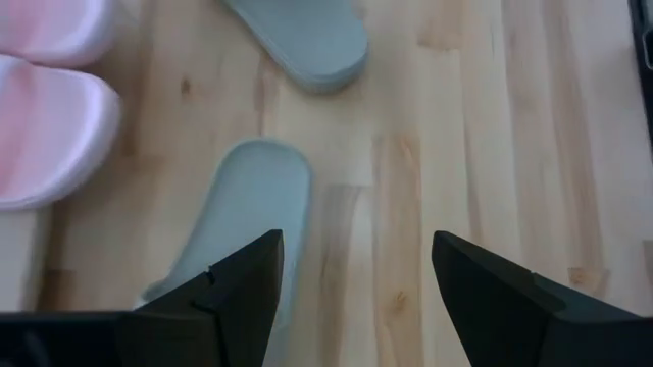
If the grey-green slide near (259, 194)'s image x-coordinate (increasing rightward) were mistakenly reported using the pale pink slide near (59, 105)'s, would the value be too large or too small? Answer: Too small.
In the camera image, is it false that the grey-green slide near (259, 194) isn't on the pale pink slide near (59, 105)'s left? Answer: No.
